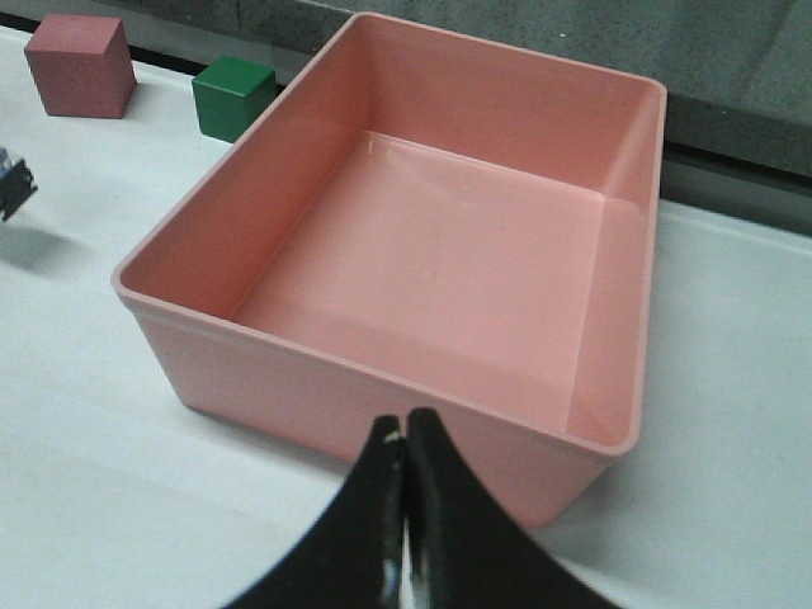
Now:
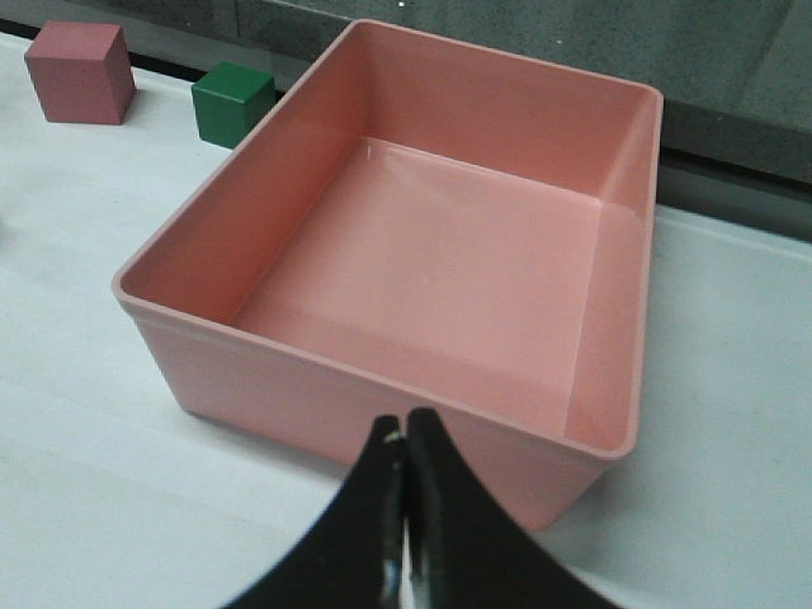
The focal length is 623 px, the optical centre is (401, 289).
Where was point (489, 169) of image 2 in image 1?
[491, 163]
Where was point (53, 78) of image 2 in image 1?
[54, 71]
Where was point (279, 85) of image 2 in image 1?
[280, 79]
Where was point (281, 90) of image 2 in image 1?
[281, 84]
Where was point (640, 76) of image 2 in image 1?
[643, 70]
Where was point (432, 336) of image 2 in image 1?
[433, 332]
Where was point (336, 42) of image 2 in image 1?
[338, 35]
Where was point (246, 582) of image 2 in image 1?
[247, 578]
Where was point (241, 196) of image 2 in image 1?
[242, 190]
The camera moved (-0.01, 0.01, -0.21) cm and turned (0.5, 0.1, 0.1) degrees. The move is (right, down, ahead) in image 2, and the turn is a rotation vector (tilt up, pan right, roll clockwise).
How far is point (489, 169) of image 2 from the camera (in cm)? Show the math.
In image 1: (491, 163)
Lens distortion: small
Corrected for the turn = (491, 163) rotated by (-0.5, -0.1, -0.1) degrees = (490, 169)
Disparity in x = 490 - 489 = 1 px, too small to triangulate
Estimated depth ~ 53.8 cm
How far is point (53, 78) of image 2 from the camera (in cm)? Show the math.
In image 1: (54, 71)
Lens distortion: small
Corrected for the turn = (54, 71) rotated by (-0.5, -0.1, -0.1) degrees = (53, 77)
Disparity in y = 77 - 78 = -1 px, too small to triangulate
Estimated depth ~ 50.0 cm
